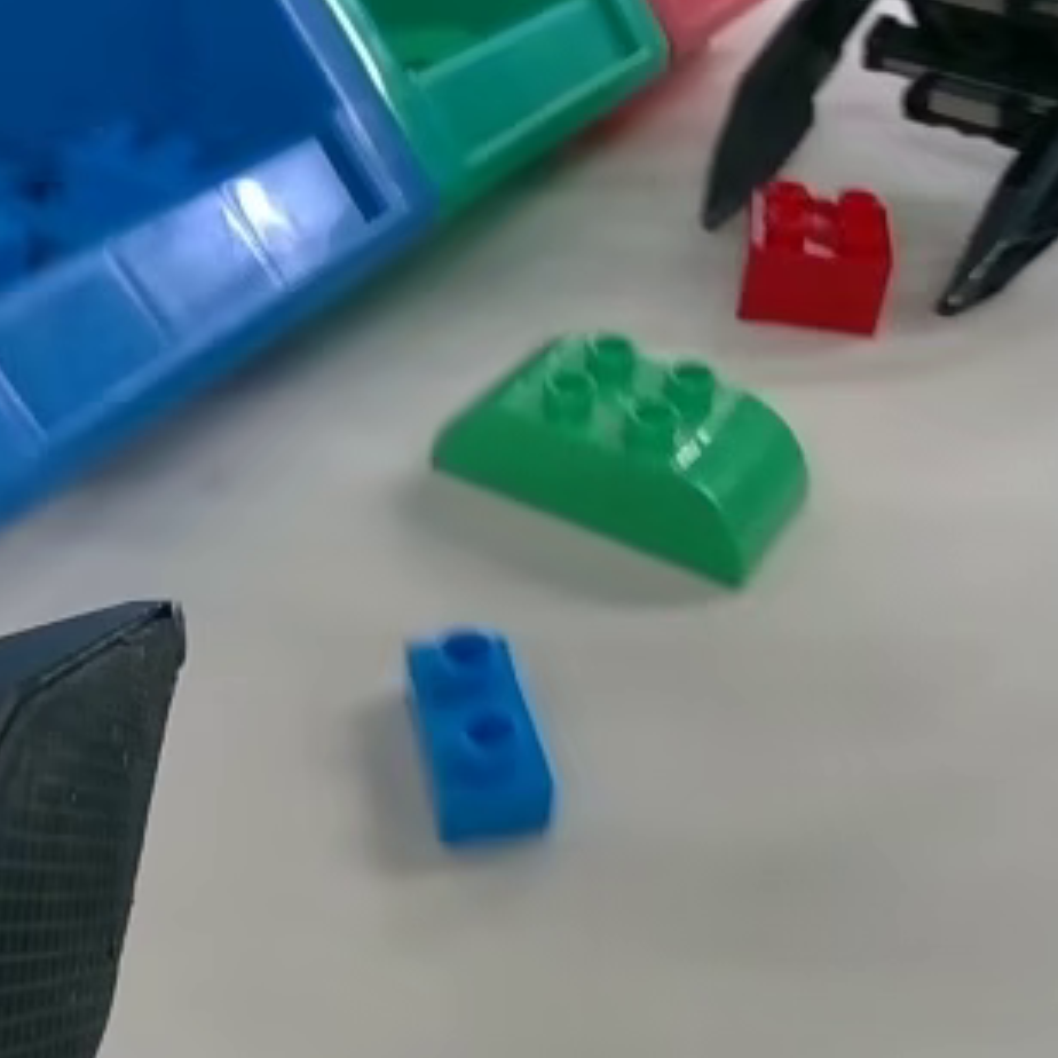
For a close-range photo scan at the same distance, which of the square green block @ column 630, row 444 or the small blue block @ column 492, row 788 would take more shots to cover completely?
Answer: the square green block
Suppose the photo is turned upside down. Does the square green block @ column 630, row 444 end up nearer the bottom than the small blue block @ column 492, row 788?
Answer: yes
